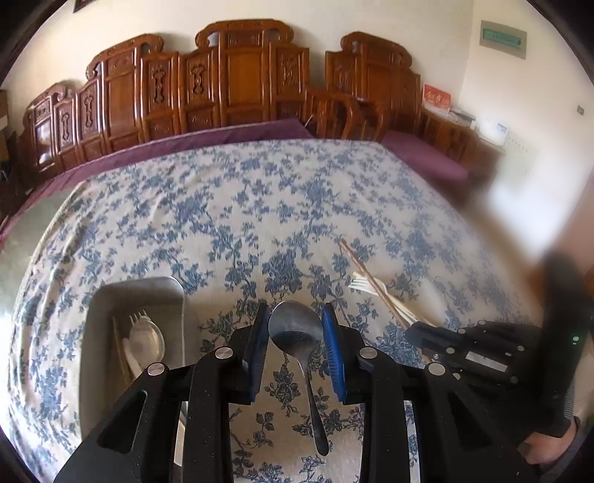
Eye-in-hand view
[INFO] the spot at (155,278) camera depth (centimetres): 19.9
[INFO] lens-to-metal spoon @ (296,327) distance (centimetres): 12.1
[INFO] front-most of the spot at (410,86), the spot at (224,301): spot at (224,301)
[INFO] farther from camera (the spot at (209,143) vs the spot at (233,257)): spot at (209,143)
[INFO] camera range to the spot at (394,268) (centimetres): 30.2
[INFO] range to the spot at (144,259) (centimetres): 27.8
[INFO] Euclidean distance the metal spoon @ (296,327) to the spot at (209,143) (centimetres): 96.4
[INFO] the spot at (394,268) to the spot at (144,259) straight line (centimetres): 35.8
